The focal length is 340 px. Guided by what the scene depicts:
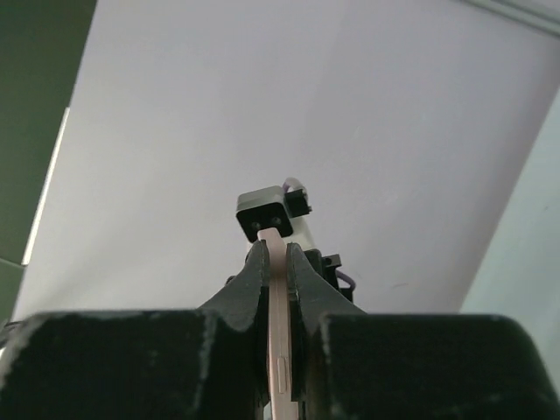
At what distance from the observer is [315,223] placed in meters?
0.736

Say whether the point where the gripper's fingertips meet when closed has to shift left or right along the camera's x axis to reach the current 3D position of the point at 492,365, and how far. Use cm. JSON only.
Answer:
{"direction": "right", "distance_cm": 2.0}

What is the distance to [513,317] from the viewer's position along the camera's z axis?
21.06 inches

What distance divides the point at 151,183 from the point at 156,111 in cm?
14.3

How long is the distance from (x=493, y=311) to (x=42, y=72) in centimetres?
147.5

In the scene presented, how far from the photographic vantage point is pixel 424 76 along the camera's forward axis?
70.0 centimetres

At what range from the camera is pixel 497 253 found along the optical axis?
62.1 cm

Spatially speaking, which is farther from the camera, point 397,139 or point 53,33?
point 53,33

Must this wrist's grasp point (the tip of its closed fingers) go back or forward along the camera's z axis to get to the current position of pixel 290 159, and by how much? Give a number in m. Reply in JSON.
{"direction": "forward", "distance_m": 0.570}

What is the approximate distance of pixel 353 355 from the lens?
0.032 m

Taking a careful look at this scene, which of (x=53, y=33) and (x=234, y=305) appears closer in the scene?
(x=234, y=305)

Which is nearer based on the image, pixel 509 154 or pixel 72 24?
pixel 509 154

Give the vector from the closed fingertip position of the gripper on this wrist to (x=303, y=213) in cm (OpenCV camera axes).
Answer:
(1.8, -1.6, 14.5)

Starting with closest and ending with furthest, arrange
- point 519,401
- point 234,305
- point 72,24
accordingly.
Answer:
point 519,401, point 234,305, point 72,24

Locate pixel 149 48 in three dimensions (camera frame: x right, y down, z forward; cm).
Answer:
(-25.9, -31.4, 65.1)

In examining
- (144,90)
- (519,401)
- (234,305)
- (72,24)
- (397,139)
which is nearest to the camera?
(519,401)

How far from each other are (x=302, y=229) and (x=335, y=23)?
56.6cm

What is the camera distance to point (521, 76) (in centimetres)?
69.5

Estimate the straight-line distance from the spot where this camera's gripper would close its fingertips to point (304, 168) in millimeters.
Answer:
585

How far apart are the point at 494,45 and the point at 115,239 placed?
886 mm

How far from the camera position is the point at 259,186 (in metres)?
0.697

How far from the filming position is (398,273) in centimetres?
74.7

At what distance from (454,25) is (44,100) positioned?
127.8cm

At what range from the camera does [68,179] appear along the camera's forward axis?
70.2 cm

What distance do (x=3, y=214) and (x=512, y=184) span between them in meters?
1.603

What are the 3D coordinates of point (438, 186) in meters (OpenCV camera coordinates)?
(0.328, -0.054, 0.722)

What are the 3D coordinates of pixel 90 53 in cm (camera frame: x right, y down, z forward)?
(-37.4, -30.6, 65.4)
